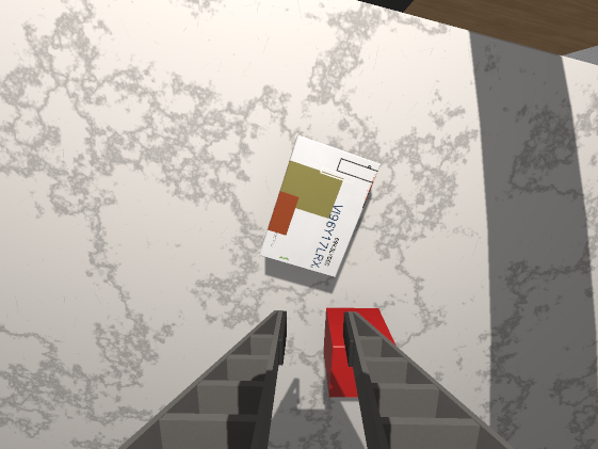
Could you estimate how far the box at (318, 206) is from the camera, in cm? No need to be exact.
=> Approximately 24 cm
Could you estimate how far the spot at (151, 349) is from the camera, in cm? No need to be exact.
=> Approximately 34 cm
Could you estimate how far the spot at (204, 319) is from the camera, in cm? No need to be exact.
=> Approximately 33 cm
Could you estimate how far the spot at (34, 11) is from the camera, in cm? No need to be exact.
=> Approximately 23 cm
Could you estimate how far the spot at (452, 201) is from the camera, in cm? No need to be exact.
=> Approximately 29 cm
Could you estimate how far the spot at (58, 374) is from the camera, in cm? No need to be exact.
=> Approximately 35 cm
